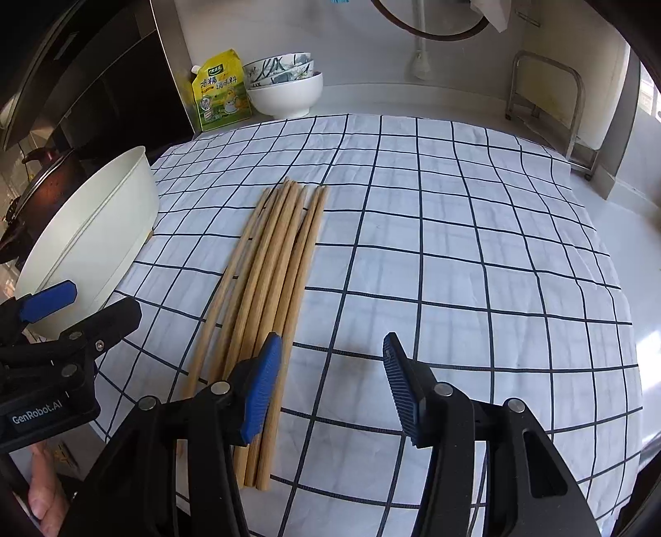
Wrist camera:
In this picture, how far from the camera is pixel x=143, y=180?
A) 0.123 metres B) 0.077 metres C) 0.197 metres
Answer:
C)
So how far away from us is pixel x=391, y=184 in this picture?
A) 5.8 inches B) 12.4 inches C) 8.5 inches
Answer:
C)
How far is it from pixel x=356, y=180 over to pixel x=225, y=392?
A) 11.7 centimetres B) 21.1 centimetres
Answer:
B)
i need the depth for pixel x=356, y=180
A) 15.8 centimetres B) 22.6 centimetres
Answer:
B)
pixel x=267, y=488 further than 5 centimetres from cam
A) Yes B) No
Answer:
A)
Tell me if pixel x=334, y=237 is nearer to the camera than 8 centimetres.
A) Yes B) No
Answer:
B)
